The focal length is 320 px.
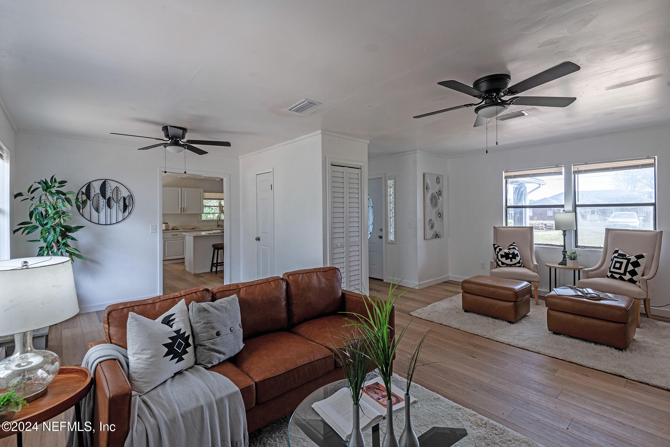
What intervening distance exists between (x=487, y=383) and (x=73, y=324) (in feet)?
15.4

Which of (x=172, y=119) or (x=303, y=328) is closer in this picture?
(x=303, y=328)

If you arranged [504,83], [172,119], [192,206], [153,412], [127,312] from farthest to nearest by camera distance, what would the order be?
1. [192,206]
2. [172,119]
3. [504,83]
4. [127,312]
5. [153,412]

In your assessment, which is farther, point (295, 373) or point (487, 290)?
point (487, 290)

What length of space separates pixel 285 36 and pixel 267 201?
3.49 metres

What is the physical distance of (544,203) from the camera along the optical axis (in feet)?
16.9

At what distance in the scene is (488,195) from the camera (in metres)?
5.71

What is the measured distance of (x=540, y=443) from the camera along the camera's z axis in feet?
6.24

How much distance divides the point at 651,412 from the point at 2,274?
379cm

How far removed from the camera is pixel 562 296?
342 centimetres

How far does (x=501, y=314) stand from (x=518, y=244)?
5.38 ft

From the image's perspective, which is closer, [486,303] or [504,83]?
[504,83]

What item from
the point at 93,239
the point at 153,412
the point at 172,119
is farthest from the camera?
the point at 93,239

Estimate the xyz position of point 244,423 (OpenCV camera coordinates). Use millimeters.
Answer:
(-480, 1057, 1709)

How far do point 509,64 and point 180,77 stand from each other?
247cm

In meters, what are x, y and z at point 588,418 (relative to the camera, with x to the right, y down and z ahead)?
(1.68, 1.29, 2.14)

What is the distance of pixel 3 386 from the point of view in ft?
4.47

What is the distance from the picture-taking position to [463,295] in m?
4.28

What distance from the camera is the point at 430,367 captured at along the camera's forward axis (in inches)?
112

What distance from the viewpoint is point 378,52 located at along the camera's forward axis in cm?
216

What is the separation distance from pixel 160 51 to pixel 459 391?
320cm

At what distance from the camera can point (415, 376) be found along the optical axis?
2.67m

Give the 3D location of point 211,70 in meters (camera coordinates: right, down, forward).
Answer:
(-0.91, -1.14, 2.40)
